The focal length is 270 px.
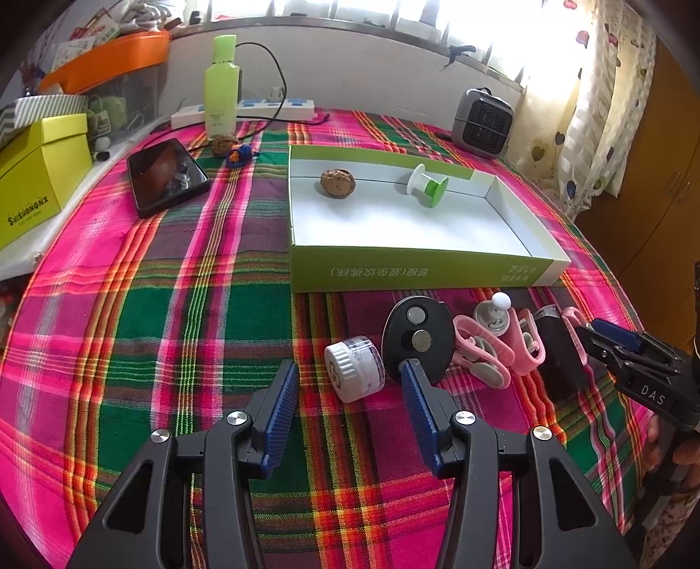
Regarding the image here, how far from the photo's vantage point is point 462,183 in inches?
10.72

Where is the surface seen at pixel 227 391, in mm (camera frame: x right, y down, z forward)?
(-59, 45, 115)

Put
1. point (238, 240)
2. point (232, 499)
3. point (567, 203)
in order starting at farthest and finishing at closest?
point (567, 203) > point (238, 240) > point (232, 499)

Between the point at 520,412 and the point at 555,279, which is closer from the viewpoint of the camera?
the point at 520,412

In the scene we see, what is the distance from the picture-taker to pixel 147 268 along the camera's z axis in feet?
0.48

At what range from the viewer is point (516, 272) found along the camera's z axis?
0.18m

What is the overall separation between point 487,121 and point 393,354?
1.638 ft

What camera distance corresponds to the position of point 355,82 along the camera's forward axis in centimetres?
48.1

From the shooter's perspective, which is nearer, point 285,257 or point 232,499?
point 232,499

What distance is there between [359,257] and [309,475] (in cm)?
10.9

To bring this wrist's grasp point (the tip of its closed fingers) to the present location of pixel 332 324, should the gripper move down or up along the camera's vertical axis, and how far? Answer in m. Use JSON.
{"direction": "up", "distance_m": 0.020}

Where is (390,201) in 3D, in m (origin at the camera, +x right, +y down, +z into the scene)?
(0.038, -0.088, 0.236)

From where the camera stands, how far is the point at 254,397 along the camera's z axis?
3.47 inches

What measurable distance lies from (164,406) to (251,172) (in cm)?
22.1

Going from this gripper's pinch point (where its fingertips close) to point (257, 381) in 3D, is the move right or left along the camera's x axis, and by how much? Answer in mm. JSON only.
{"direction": "left", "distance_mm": 45}

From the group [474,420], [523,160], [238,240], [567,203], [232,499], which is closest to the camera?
[232,499]

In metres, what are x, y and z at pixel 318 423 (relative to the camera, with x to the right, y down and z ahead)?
(-0.015, 0.058, 0.114)

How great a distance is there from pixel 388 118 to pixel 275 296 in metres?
0.51

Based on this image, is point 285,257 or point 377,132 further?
point 377,132

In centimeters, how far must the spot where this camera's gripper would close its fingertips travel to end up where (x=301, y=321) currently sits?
3.8

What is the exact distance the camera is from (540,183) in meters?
0.63

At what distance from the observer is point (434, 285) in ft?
0.56

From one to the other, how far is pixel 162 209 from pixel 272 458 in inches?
8.68

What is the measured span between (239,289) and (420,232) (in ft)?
0.49

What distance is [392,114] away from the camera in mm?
559

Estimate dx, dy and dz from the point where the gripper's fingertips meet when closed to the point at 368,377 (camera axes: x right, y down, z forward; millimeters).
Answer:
(8, -2, -21)

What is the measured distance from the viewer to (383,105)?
53.9cm
